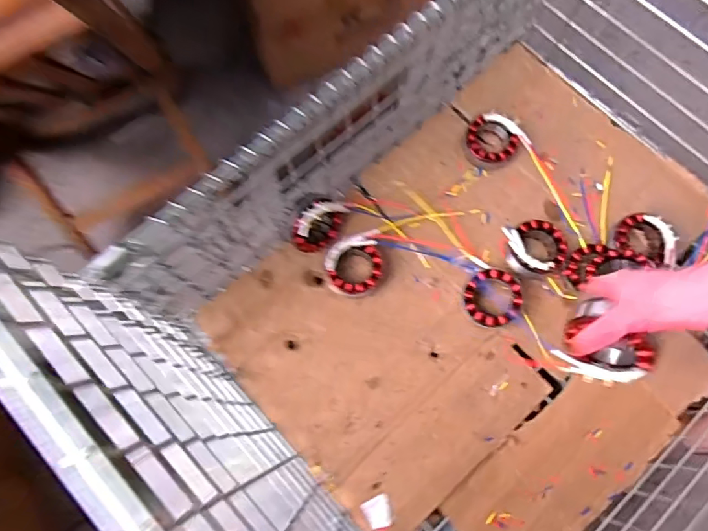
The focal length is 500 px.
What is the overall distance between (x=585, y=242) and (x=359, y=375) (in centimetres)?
38.9

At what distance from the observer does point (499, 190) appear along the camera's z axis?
801mm

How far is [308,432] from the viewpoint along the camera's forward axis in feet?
2.310

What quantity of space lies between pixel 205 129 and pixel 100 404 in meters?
0.714

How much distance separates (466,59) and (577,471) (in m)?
0.643

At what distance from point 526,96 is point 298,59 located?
42.9 centimetres

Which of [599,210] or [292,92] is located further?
[292,92]

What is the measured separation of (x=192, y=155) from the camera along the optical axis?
84.5 cm

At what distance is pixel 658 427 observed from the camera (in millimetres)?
696

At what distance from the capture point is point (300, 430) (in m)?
0.705

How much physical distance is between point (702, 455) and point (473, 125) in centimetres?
54.3

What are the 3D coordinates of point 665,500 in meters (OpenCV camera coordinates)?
(0.360, 0.271, 0.581)

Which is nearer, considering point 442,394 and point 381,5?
point 442,394

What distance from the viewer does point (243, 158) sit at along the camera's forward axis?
1.853 ft

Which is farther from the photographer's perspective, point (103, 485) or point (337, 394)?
point (337, 394)

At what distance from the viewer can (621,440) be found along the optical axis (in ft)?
2.272

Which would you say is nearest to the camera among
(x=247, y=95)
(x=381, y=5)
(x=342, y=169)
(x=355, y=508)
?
(x=355, y=508)

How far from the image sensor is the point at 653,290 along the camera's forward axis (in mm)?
419

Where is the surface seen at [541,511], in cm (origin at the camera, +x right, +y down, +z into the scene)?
(24.6, 32.3, 66.0)

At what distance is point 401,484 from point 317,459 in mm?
119

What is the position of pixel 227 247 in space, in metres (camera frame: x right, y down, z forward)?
(-0.189, -0.027, 0.749)

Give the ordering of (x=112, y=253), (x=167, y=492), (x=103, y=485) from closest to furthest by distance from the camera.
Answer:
(x=103, y=485), (x=167, y=492), (x=112, y=253)

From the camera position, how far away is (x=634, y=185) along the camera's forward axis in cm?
80.2
